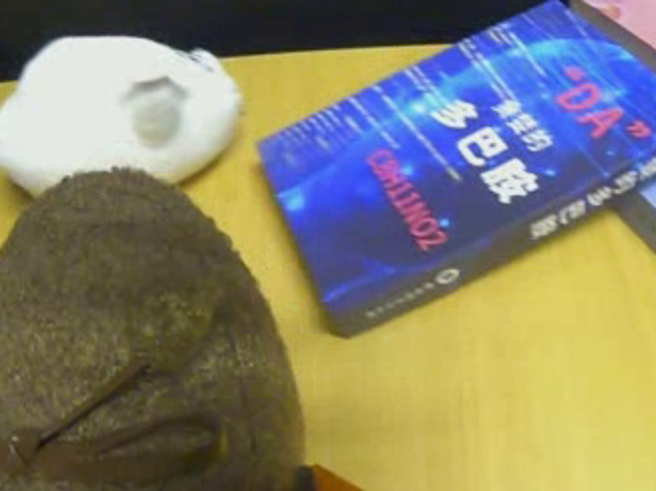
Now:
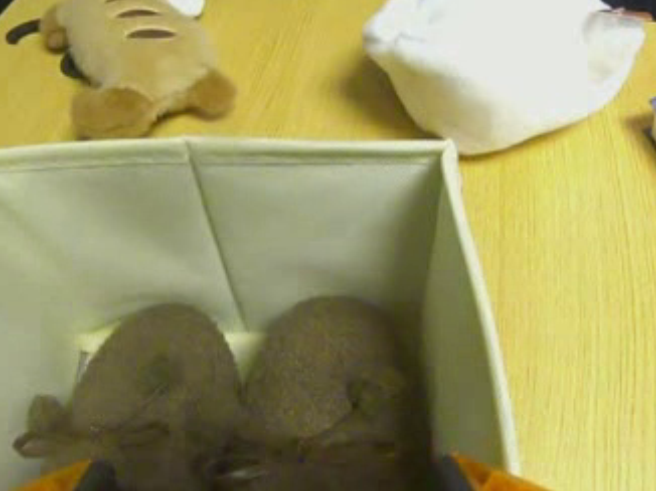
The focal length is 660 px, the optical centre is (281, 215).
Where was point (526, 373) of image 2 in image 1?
hidden
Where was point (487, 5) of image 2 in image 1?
[44, 95]
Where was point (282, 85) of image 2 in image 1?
out of view
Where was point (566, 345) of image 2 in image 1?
hidden
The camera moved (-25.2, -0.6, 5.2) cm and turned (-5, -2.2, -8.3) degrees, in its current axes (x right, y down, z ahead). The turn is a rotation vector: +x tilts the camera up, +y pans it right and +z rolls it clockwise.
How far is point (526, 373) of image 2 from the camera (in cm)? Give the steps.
In image 1: hidden, so can't triangulate
Estimated depth ≈ 34.2 cm
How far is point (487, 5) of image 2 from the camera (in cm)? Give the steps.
In image 1: (44, 95)
Lens distortion: too large to triangulate
Estimated depth ≈ 36.7 cm
